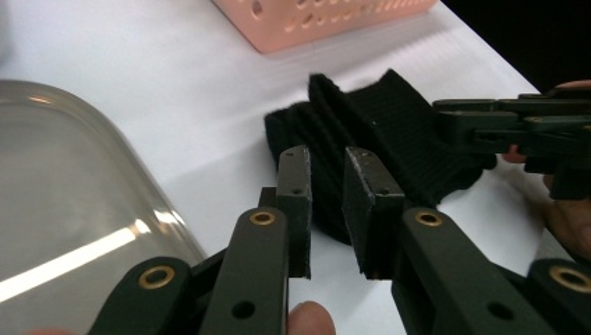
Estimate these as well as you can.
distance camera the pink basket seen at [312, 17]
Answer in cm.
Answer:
The estimated depth of the pink basket seen at [312, 17] from the camera is 17.9 centimeters.
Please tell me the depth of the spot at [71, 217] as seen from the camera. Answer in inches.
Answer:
In camera coordinates, the spot at [71, 217] has a depth of 3.8 inches.
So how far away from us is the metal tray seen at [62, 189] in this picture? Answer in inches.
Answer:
From where the picture was taken, the metal tray seen at [62, 189] is about 3.9 inches away.
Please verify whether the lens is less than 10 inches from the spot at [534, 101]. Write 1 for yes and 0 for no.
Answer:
1
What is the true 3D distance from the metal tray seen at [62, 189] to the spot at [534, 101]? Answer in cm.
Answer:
distance from the metal tray seen at [62, 189] to the spot at [534, 101] is roughly 25.3 centimeters
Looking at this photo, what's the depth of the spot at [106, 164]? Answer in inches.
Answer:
The spot at [106, 164] is at a depth of 4.3 inches.
